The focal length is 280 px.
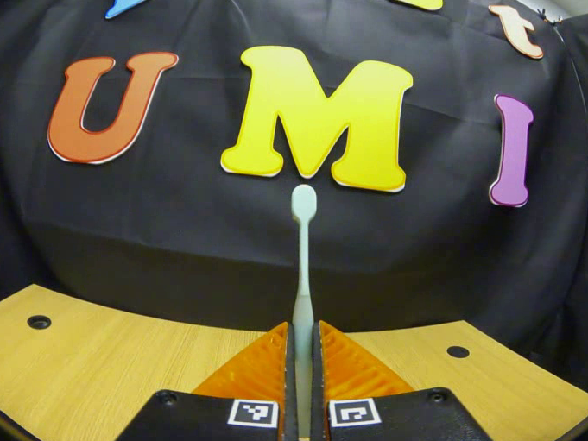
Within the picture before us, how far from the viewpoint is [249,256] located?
470mm

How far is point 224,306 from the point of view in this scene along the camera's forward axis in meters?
0.479

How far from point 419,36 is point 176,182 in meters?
0.654

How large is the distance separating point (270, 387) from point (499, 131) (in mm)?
708

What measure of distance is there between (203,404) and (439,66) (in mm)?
715

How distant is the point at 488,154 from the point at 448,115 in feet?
0.453

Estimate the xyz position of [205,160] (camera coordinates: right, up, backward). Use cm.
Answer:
(-15.6, 11.9, -45.3)

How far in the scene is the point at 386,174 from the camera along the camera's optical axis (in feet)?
1.580

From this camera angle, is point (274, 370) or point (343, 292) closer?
point (274, 370)

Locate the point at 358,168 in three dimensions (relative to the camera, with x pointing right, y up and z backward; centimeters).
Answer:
(11.5, 10.5, -47.5)

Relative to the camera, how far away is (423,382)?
33.6cm

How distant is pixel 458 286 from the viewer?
0.540 m

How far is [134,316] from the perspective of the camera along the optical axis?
454 mm

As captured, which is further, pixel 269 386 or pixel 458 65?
pixel 458 65

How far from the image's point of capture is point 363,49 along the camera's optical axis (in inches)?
18.12

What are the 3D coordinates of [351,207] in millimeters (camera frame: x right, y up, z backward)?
(103, 26, -485)

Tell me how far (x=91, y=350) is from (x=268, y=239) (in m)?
0.382

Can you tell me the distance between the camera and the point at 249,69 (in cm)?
44.5

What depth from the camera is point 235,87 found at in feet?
1.469

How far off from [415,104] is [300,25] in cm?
31.2

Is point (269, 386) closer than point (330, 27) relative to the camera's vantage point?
Yes
